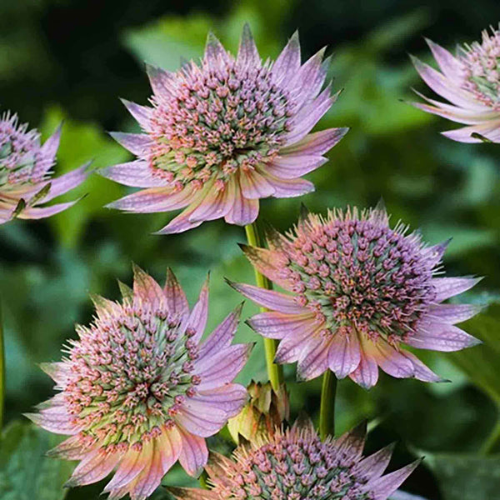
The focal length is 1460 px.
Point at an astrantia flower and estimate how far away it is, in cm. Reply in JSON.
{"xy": [357, 298], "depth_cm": 18.4}
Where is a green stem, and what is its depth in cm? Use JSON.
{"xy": [265, 284], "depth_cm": 19.1}
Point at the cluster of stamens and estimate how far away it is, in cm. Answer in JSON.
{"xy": [359, 273], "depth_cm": 18.4}
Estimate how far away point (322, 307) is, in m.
0.185
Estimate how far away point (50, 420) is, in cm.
18.2
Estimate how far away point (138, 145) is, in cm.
20.4
